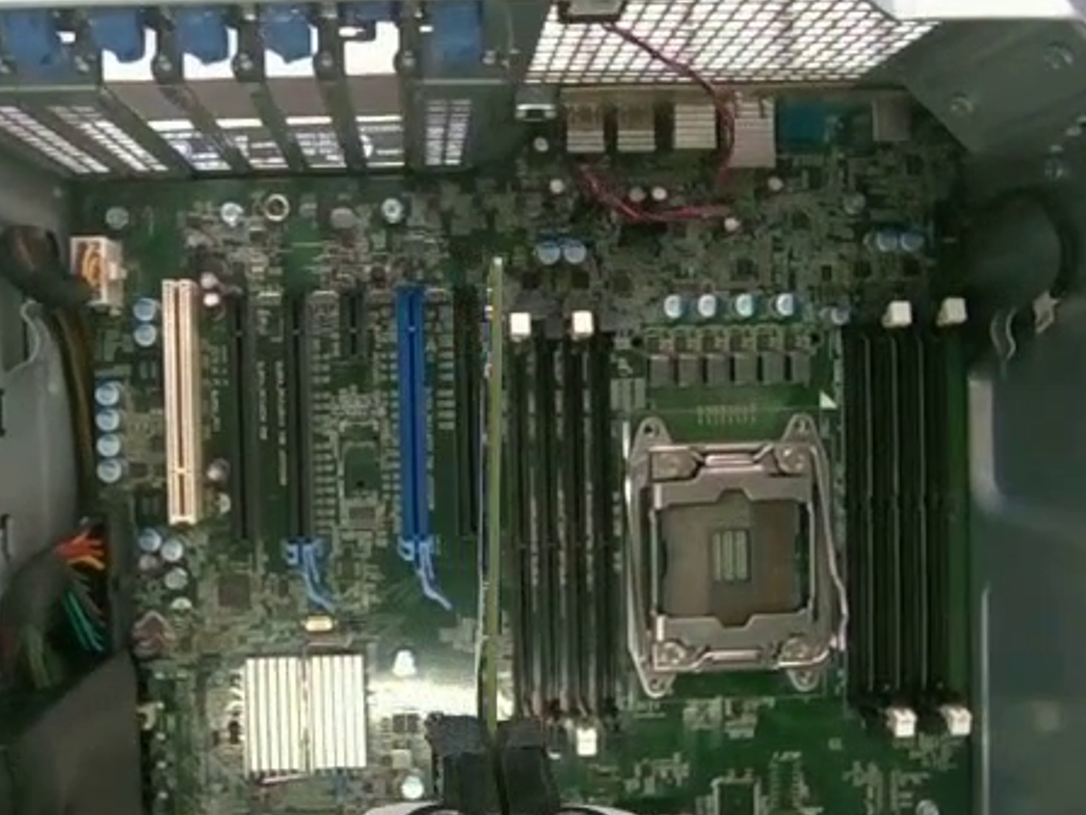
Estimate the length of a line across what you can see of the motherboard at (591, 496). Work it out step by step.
Real span ~ 31.1 cm
Edges: (112, 505), (963, 490)
Span in pixels = sqrt((963 - 112)**2 + (505 - 490)**2) = 851 px
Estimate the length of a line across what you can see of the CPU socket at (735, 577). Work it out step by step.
Real span ~ 8.2 cm
Edges: (734, 446), (737, 669)
Span in pixels = sqrt((737 - 734)**2 + (669 - 446)**2) = 223 px
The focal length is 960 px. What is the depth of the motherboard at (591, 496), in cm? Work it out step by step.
Depth = focal length * real span / span in pixels = 960 * 31.1 / 851 = 35.1 cm
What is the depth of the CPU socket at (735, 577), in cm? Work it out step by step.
Depth = focal length * real span / span in pixels = 960 * 8.2 / 223 = 35.3 cm
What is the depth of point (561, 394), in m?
0.348
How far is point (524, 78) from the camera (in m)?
0.306
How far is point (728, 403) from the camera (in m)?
0.351
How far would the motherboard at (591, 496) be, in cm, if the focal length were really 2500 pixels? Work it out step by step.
Depth = focal length * real span / span in pixels = 2500 * 31.1 / 851 = 91.4 cm
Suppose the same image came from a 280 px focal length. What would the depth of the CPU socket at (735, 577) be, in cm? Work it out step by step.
Depth = focal length * real span / span in pixels = 280 * 8.2 / 223 = 10.3 cm
